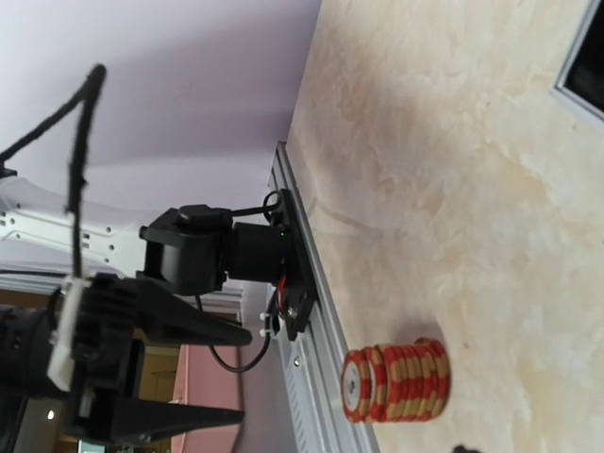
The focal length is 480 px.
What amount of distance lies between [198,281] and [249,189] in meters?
0.309

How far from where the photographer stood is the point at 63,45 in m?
0.547

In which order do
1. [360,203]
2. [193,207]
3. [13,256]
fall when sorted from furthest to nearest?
[13,256] > [193,207] > [360,203]

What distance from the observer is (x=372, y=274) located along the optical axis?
1.060 ft

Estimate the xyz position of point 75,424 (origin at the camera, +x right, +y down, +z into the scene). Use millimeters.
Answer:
(-124, 110, 243)

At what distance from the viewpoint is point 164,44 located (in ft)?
1.874

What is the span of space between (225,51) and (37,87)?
256 millimetres

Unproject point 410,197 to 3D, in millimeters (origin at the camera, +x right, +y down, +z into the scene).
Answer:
(67, -17, 283)

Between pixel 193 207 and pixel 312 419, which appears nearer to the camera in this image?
pixel 312 419

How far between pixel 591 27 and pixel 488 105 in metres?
0.098

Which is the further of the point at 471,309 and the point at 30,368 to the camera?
the point at 30,368

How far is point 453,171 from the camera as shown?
0.240 m

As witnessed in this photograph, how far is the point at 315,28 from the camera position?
0.563 m

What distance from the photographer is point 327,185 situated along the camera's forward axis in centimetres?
44.6

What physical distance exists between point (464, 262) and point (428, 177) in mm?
62

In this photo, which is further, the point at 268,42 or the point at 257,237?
the point at 268,42

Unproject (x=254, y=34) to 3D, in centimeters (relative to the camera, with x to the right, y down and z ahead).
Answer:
(-5.4, -24.2, 58.0)

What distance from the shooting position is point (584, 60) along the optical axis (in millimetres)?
119

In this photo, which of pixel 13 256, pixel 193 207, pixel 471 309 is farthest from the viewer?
pixel 13 256

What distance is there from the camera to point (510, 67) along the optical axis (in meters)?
0.200

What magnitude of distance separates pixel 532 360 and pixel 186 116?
0.575 metres

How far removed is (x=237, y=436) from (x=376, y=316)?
19.31 inches

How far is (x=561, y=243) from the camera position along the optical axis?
163mm
